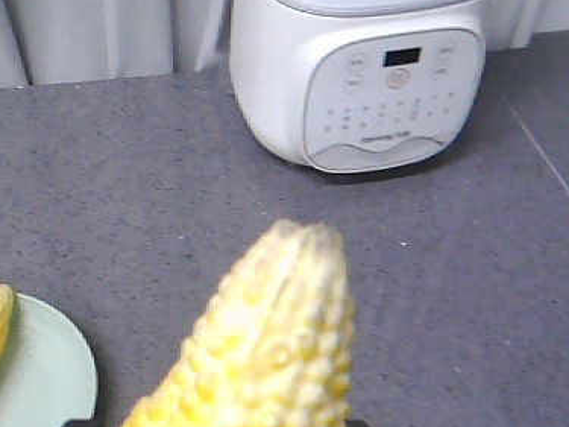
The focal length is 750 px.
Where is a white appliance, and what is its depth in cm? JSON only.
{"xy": [358, 41], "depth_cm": 57.6}
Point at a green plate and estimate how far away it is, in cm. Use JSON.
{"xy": [44, 380], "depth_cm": 53.5}
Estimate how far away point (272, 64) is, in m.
0.625
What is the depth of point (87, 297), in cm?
60.3
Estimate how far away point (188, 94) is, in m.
0.780
